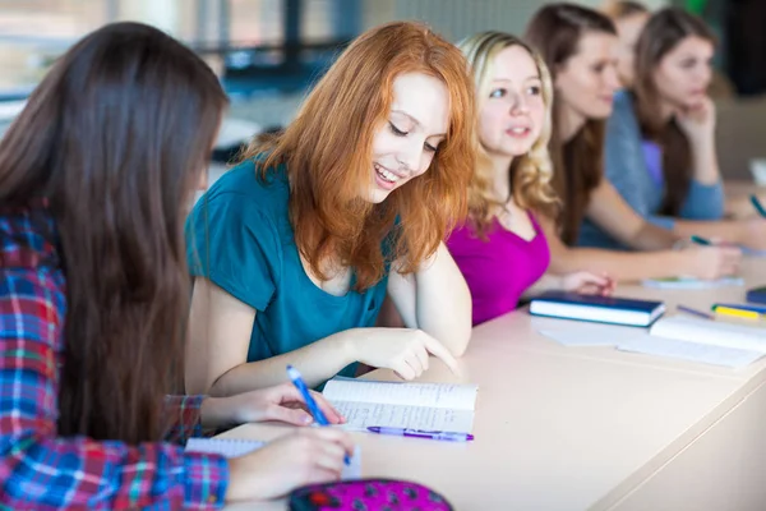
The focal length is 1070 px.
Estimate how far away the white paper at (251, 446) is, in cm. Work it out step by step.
Edges: (186, 450), (361, 459)
Actual span across the line of sight ≈ 22.7 cm
Apparent span = √((361 - 186)² + (459 - 450)²) = 175 px
Distance from the camera = focal length × actual span / apparent span = 1070 × 22.7 / 175 = 138.8 cm
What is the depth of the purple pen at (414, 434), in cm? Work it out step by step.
Edges: (367, 430), (474, 438)
Actual span across the line of sight ≈ 15.1 cm
Apparent span = √((474 - 367)² + (438 - 430)²) = 107 px
Distance from the camera = focal length × actual span / apparent span = 1070 × 15.1 / 107 = 151.0 cm
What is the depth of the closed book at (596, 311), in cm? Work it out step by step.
Edges: (529, 302), (662, 315)
Actual span across the line of sight ≈ 28.5 cm
Apparent span = √((662 - 529)² + (315 - 302)²) = 134 px
Distance from the camera = focal length × actual span / apparent span = 1070 × 28.5 / 134 = 227.6 cm
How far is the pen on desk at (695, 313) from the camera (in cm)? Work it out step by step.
Edges: (676, 306), (714, 318)
Actual span across the line of sight ≈ 8.8 cm
Apparent span = √((714 - 676)² + (318 - 306)²) = 40 px
Distance from the camera = focal length × actual span / apparent span = 1070 × 8.8 / 40 = 235.4 cm
